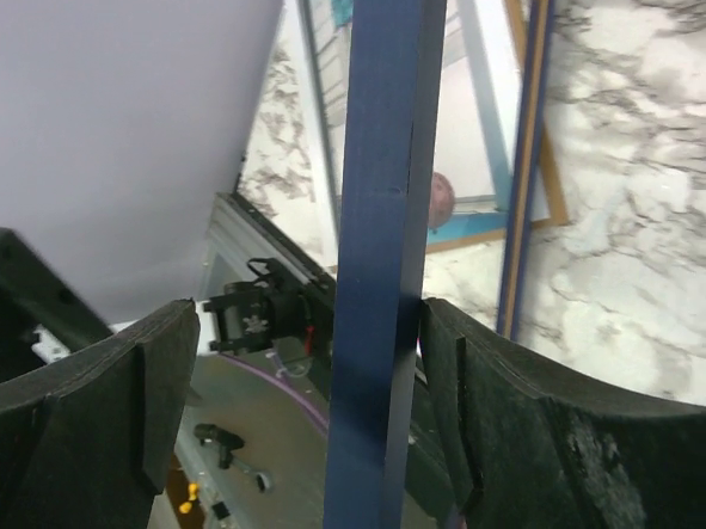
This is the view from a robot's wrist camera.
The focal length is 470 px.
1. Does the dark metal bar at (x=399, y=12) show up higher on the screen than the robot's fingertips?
yes
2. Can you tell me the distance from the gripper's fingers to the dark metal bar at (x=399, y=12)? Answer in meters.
0.089 m
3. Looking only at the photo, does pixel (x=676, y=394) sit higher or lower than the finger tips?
lower
